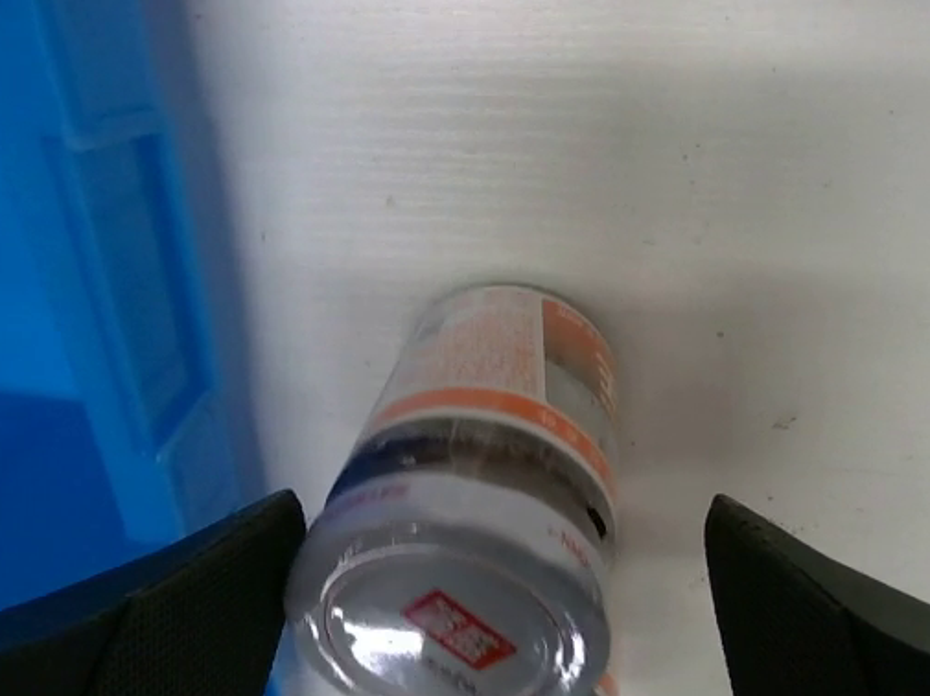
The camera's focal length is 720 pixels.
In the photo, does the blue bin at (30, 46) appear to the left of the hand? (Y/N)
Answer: Y
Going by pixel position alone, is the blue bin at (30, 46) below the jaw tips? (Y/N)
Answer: N
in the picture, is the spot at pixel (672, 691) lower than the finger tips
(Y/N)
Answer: Y
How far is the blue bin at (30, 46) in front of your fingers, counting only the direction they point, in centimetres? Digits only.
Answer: 4.2
